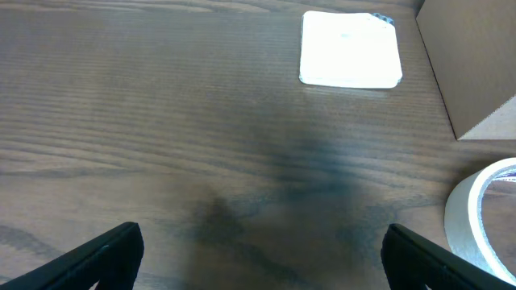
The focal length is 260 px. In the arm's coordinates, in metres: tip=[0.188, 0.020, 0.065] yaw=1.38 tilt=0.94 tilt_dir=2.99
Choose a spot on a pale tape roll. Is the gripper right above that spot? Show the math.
Pale tape roll: at (466, 237)
Where the gripper would land: (265, 256)
Gap right in the picture: about 0.113 m
Gap up in the picture: about 0.007 m
Picture right, in the arm's axes = (cos(yaw), sin(yaw)) = (cos(1.38), sin(1.38)) = (0.190, 0.982)
Picture up, in the arm's axes = (-sin(yaw), cos(yaw)) = (-0.982, 0.190)
Move = gap right * picture right + gap up * picture up = 0.113 * (0.190, 0.982) + 0.007 * (-0.982, 0.190) = (0.015, 0.112) m
Target = tip + move = (0.188, 0.020) + (0.015, 0.112) = (0.203, 0.132) m
Distance to move = sqrt(0.015^2 + 0.112^2) = 0.113 m
Lined up (within 0.02 m)? 0.113 >= 0.02, so no
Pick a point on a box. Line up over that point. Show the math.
Box: at (466, 26)
Where the gripper would land: (265, 256)
Gap right in the picture: about 0.144 m
Gap up in the picture: about 0.144 m
Picture right, in the arm's axes = (cos(yaw), sin(yaw)) = (cos(1.38), sin(1.38)) = (0.190, 0.982)
Picture up, in the arm's axes = (-sin(yaw), cos(yaw)) = (-0.982, 0.190)
Move = gap right * picture right + gap up * picture up = 0.144 * (0.190, 0.982) + 0.144 * (-0.982, 0.190) = (-0.114, 0.169) m
Target = tip + move = (0.188, 0.020) + (-0.114, 0.169) = (0.074, 0.189) m
Distance to move = sqrt((-0.114)^2 + 0.169^2) = 0.204 m
Lined up before the move (within 0.02 m)? 0.204 >= 0.02, so no
